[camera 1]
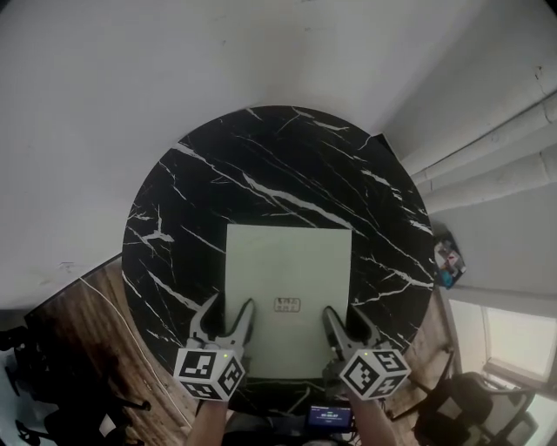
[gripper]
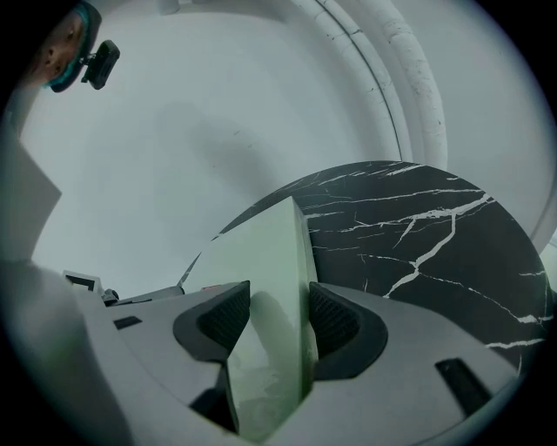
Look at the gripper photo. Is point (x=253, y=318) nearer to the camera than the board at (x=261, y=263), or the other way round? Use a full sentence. Comparing the board at (x=261, y=263) with point (x=253, y=318), the nearer to the camera is point (x=253, y=318).
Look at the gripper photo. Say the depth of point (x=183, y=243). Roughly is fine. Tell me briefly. By my estimate, point (x=183, y=243) is 501 mm from the camera.
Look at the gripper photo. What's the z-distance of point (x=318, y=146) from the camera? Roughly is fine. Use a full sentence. From where the picture was taken, point (x=318, y=146) is about 568 mm away.
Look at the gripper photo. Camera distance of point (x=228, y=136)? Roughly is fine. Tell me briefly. The picture puts point (x=228, y=136) at a depth of 441 mm.
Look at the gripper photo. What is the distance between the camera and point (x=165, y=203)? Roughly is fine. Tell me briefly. The distance from the camera to point (x=165, y=203) is 430 mm.
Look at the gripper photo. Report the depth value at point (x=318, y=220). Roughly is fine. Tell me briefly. The camera is separated from point (x=318, y=220) by 228 mm.
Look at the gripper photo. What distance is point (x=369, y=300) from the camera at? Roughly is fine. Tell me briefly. Point (x=369, y=300) is at a depth of 66 mm.
